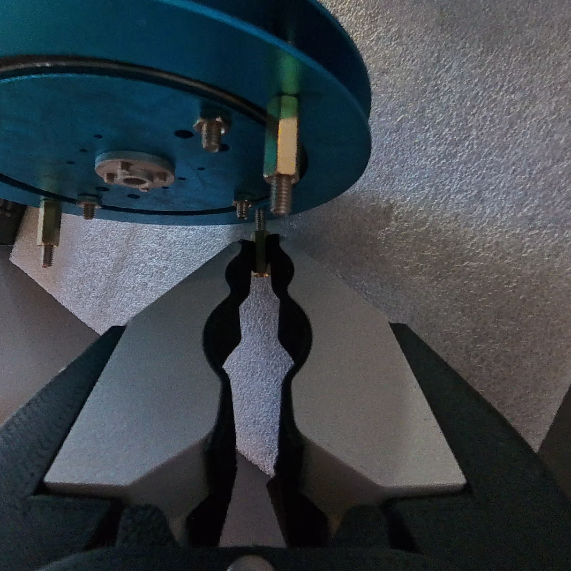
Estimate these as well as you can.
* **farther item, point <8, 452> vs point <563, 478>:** point <563, 478>
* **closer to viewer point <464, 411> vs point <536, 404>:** point <464, 411>
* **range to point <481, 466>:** 6.8cm
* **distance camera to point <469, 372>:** 11.7cm
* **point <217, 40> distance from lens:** 6.6cm
